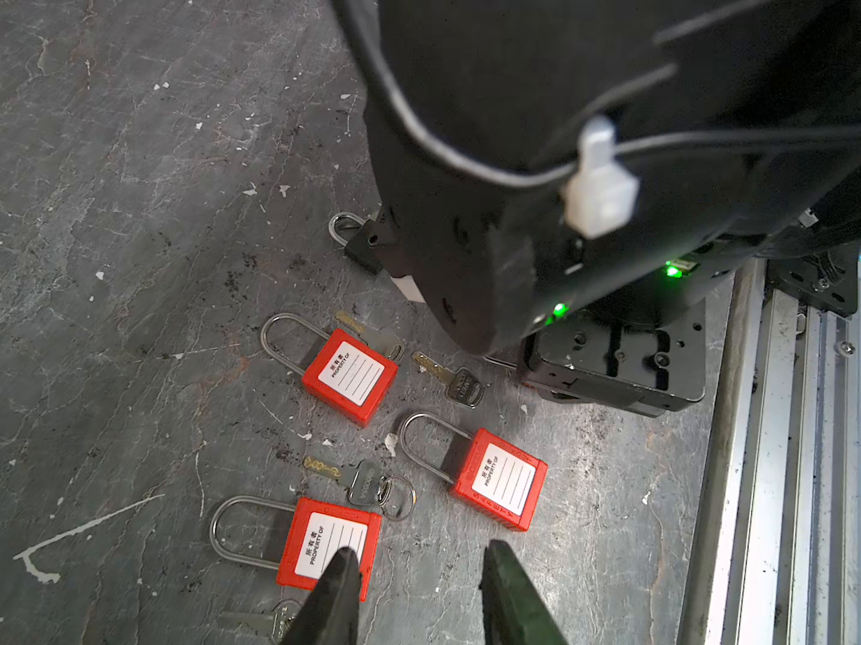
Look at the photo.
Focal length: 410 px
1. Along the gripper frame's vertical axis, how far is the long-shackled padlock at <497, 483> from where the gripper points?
Move 8.1cm down.
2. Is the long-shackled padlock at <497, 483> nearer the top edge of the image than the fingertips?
Yes.
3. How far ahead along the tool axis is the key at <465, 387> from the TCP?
16.7cm from the fingertips.
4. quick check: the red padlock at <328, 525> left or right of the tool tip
That's left.
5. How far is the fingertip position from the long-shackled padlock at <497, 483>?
Roughly 14.3cm.
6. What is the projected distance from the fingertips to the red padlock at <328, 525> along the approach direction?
That'd be 8.7cm.
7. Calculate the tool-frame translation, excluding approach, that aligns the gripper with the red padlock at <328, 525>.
Move the gripper 4.6cm left and 8.5cm down.
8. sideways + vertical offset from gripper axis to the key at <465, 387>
The gripper should go 3.2cm right and 5.8cm down.
